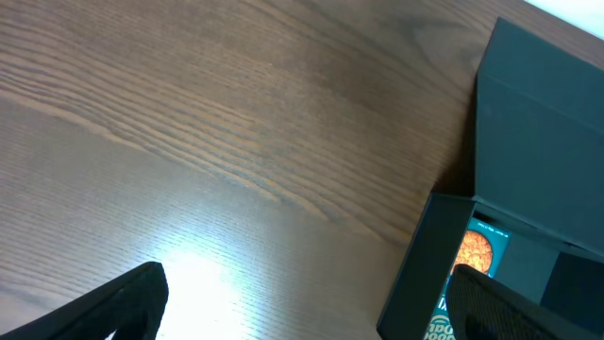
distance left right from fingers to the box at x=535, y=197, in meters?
right 0.246
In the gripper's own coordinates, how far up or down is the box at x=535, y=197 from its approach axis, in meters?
down 0.096
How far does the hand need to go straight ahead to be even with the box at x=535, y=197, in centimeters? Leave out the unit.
20.7
